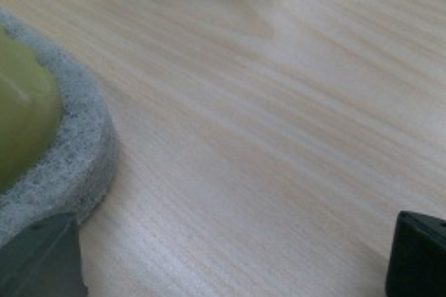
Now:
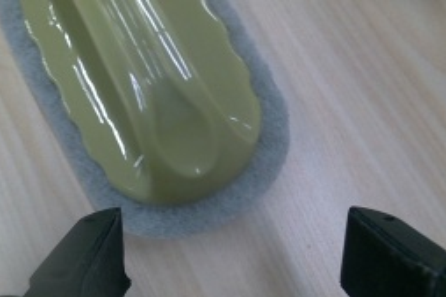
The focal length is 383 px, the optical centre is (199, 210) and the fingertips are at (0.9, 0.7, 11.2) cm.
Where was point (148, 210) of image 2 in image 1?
out of view
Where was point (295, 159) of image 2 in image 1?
[137, 148]
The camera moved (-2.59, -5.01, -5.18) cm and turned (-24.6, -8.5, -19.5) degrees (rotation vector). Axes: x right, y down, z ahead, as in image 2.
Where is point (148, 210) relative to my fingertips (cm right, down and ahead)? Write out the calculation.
Match in image 1: out of view, so can't triangulate
Depth: about 14.2 cm
Right of the camera = (x - centre x) * depth / focal length = (148 - 199) * 14.2 / 383 = -1.9 cm
Down from the camera = (y - centre y) * depth / focal length = (210 - 210) * 14.2 / 383 = 0.0 cm
Offset = (right, down, depth) - fingertips = (-1.9, 0.0, 14.2) - (0.9, 0.7, 11.2) = (-2.8, -0.7, 3.0) cm
Would the fingertips close on that exact spot? no
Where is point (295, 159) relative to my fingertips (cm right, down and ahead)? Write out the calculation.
Match in image 1: (137, 148)
Lens distortion: small
Corrected for the turn = (137, 148) rotated by (24.6, 8.5, 19.5) degrees = (248, -53)
Disparity in y = -53 - 159 = -212 px
Pixels from centre = -53 - 210 = -263 px
Depth = (focal length * move down - pixels from centre * move ahead) / disparity = (383 * (-5.01) - (-263) * (-5.18)) / (-212) = (-1918.83 - 1362.34) / (-212) = -3281.17 / (-212) = 15.5 cm
Right of the camera = (x - centre x) * depth / focal length = (295 - 199) * 15.5 / 383 = 3.9 cm
Down from the camera = (y - centre y) * depth / focal length = (159 - 210) * 15.5 / 383 = -2.1 cm
Offset = (right, down, depth) - fingertips = (3.9, -2.1, 15.5) - (0.9, 0.7, 11.2) = (3.0, -2.8, 4.3) cm
Would the fingertips close on that exact spot? no
